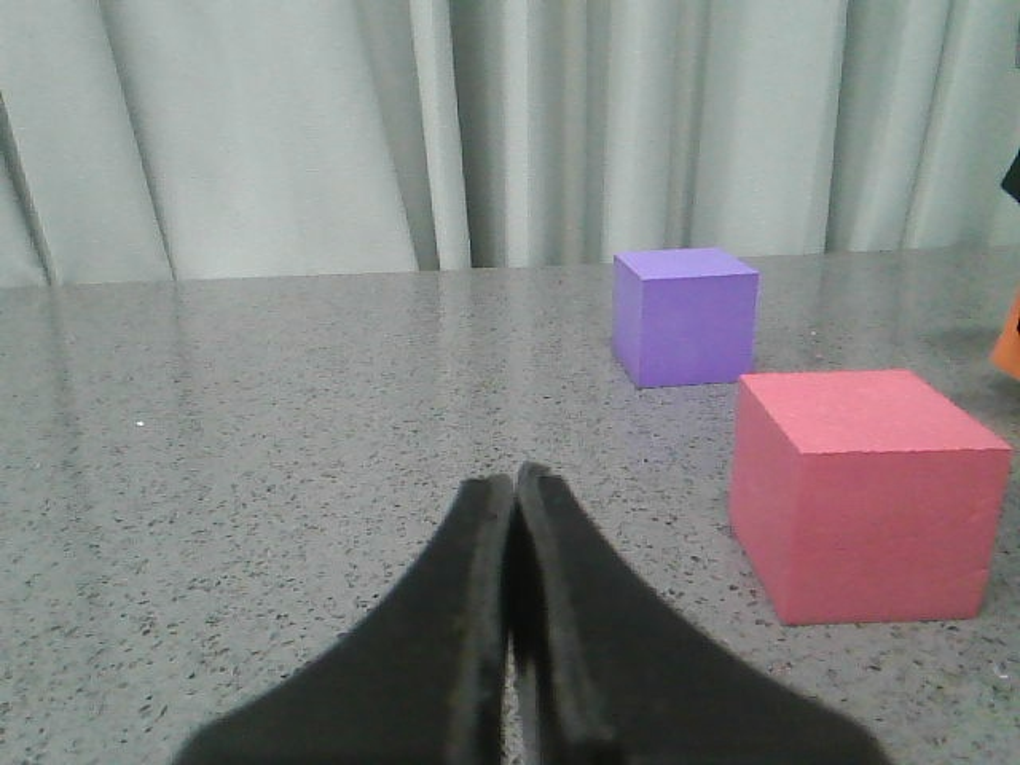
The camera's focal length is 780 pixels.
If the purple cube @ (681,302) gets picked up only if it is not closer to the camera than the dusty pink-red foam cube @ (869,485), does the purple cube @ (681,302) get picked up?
yes
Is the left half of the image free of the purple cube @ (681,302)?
yes
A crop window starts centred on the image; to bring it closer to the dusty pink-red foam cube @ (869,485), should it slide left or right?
right
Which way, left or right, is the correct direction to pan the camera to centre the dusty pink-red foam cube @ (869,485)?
right
